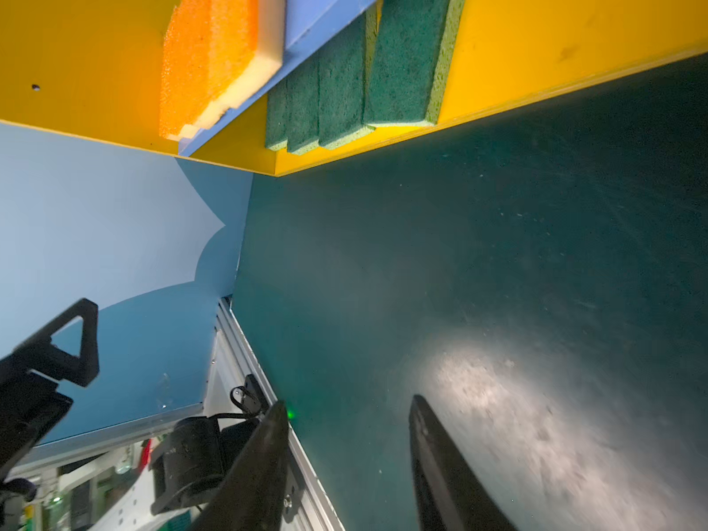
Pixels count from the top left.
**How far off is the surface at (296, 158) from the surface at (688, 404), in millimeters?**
396

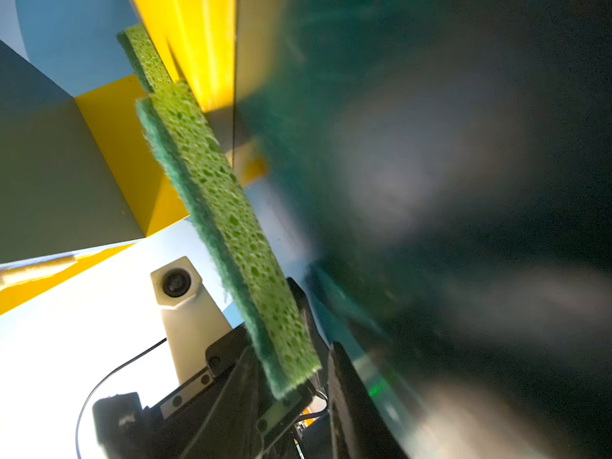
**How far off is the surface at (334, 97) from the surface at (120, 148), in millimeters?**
397

